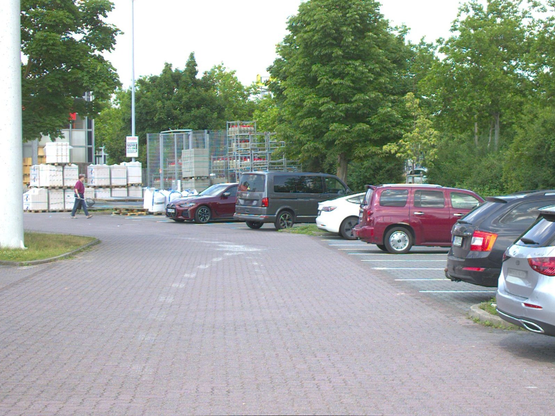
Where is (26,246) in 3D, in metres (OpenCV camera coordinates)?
(-5.51, 0.83, 26.06)

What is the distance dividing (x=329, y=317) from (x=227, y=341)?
8.11 feet

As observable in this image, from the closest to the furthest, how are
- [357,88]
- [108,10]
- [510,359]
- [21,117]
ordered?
[510,359], [21,117], [108,10], [357,88]

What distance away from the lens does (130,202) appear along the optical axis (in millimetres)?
49872

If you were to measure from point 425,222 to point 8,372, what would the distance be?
17818 mm

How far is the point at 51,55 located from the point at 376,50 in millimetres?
22521

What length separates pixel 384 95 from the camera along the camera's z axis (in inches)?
1829

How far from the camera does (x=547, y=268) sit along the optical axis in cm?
1023

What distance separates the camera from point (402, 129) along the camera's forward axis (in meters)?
46.1

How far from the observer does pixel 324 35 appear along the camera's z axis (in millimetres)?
48395

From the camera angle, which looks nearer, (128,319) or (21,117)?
(128,319)

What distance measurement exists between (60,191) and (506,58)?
26.5 metres

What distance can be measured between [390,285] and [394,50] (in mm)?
29377

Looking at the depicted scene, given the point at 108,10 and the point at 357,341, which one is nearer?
the point at 357,341

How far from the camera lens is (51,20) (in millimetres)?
26774

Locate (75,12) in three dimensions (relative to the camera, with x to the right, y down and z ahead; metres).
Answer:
(-4.62, -4.45, 27.20)

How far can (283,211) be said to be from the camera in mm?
39081

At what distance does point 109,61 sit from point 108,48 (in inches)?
20.3

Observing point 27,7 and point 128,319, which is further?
point 27,7

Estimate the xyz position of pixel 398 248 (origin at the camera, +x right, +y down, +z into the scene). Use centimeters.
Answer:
(272, 90, 2663)

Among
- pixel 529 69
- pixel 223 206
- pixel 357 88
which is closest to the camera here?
pixel 223 206

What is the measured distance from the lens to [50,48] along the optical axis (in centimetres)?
2677

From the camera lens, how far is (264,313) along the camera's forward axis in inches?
571
